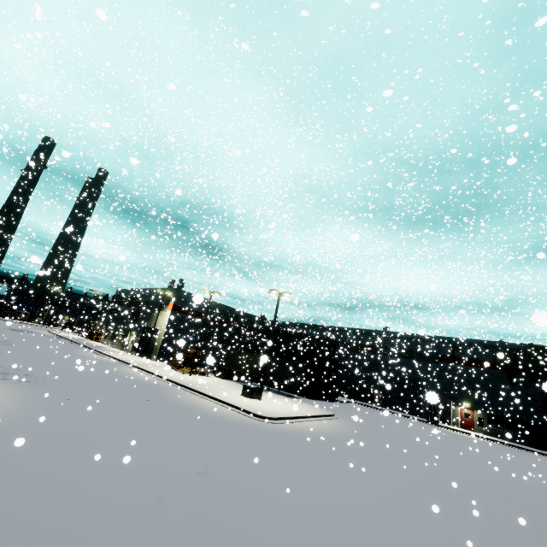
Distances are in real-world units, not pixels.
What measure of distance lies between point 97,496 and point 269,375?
28.8 m

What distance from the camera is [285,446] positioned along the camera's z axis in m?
13.7

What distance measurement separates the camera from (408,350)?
3972cm

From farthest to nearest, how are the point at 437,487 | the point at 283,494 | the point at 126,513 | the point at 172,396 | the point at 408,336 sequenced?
the point at 408,336
the point at 172,396
the point at 437,487
the point at 283,494
the point at 126,513

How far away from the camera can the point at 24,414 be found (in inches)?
433

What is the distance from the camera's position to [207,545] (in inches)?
233

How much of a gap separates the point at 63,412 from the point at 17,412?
160cm

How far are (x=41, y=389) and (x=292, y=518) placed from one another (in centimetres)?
1521

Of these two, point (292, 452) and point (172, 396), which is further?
point (172, 396)

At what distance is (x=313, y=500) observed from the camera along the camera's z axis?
29.0 feet

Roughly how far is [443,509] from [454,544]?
258cm

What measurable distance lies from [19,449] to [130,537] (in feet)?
17.5

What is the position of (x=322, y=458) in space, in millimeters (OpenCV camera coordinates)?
(2347, 8838, 13062)

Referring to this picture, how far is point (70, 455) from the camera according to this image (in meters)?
8.52

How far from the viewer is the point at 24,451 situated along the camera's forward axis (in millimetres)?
8219

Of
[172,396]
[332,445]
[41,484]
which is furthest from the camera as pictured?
[172,396]

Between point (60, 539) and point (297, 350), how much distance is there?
113 feet

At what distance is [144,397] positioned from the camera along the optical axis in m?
18.0

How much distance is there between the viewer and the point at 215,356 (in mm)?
41625

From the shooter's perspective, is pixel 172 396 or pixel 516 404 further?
pixel 516 404

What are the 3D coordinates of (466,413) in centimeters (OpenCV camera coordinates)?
(2359, 1710, 3347)

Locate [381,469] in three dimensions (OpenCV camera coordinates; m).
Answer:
(5.21, 9.45, 13.18)

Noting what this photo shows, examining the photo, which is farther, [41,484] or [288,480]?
[288,480]
